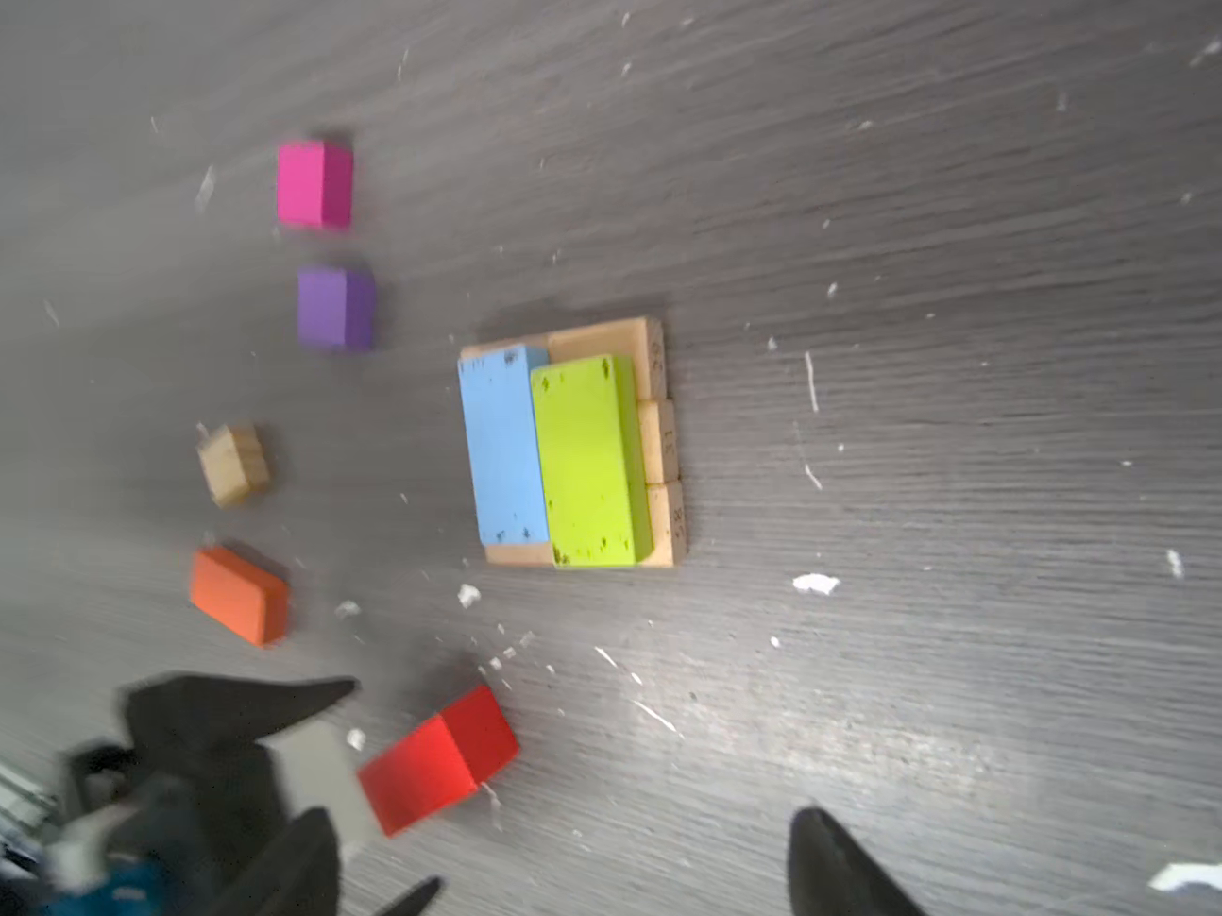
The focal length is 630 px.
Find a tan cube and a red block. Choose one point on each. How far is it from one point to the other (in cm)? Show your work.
Tan cube: pixel (234, 464), depth ≈ 31.2 cm
Red block: pixel (429, 771), depth ≈ 24.2 cm
Offset in the image plane ≈ 15.6 cm
Depth offset = 31.2 − 24.2 = 7.0 cm
Total distance = √(offset in the image plane² + depth offset²) = √(15.6² + 7.0²) = 17.1 cm
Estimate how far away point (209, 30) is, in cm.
31.1
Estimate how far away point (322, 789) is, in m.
0.25
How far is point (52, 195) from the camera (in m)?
0.40
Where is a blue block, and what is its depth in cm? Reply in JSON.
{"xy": [492, 378], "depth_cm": 21.0}
